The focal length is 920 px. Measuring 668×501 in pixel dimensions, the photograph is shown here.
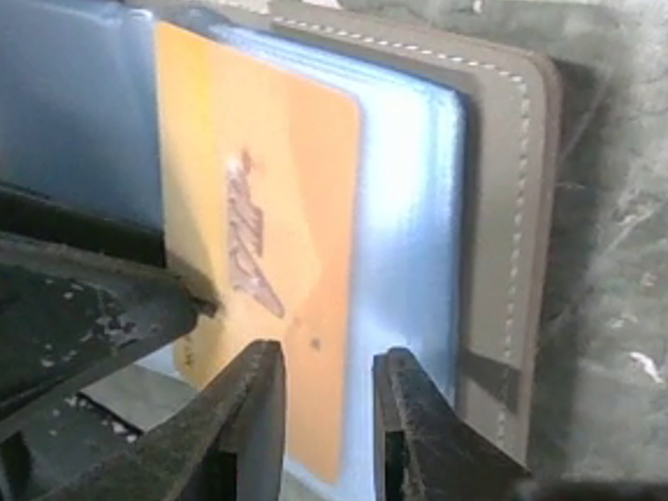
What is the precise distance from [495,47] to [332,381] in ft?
0.25

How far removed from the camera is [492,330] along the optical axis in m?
0.15

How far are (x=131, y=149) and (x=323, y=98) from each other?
6.0cm

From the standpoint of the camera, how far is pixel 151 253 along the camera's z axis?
0.20 metres

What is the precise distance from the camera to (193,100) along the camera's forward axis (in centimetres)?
17.0

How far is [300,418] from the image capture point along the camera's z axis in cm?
18.6

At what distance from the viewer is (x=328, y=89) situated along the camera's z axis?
0.15 metres

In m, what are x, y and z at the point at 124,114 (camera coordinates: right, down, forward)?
(-0.043, -0.028, 0.188)

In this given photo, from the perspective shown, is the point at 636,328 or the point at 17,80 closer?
the point at 636,328

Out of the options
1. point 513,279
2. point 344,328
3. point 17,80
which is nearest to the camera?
point 513,279

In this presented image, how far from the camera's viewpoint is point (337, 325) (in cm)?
16.7

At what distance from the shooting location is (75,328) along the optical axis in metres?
0.19

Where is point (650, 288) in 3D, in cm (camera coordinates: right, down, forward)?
(4.8, 0.6, 13.8)

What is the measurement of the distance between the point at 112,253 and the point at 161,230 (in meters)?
0.01

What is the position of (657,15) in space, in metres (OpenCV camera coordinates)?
(0.043, -0.032, 0.121)

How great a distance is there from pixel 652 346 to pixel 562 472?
0.114 ft

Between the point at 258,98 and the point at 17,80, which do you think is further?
the point at 17,80

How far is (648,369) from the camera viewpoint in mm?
144

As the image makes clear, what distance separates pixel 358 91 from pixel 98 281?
2.95 inches

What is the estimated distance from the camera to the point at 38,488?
0.33m

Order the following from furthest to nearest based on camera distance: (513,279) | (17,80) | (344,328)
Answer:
(17,80), (344,328), (513,279)

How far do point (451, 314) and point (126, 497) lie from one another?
0.07 meters
